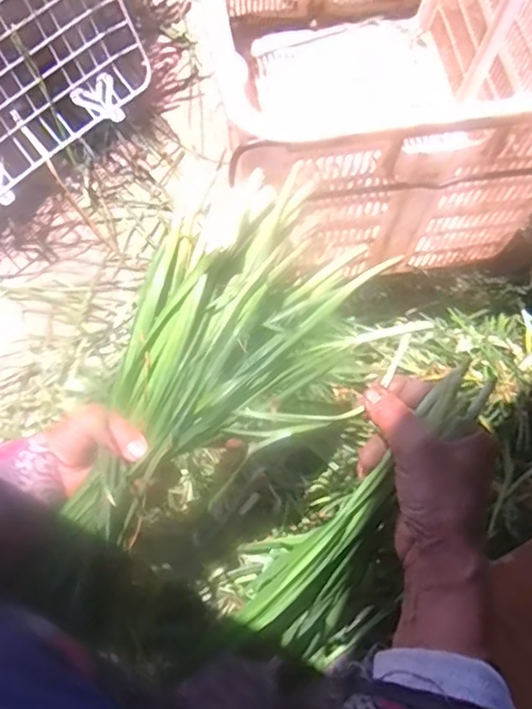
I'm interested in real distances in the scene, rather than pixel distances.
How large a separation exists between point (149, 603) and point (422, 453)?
34.8 cm

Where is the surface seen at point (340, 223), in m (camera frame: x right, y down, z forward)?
(0.096, -0.170, 0.840)

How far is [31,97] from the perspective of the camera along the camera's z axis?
3.062ft

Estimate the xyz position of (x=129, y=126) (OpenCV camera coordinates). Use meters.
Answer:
(-0.258, -0.414, 1.150)

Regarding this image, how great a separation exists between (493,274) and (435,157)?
327mm

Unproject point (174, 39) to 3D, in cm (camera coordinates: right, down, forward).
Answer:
(-18.7, -61.3, 125.3)

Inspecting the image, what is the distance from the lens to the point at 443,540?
0.34 metres

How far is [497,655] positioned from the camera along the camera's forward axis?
0.51 m

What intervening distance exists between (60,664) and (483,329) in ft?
2.56

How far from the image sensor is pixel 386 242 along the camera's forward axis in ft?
2.96

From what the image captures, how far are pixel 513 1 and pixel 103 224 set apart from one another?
0.71m

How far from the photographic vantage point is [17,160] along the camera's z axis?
0.93 metres

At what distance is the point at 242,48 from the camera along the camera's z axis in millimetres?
1240

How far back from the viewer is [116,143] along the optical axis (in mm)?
1129

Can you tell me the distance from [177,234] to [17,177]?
0.58m

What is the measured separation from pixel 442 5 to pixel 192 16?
47.7 centimetres

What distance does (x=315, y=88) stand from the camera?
3.968 ft

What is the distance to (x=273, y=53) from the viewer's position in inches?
48.58
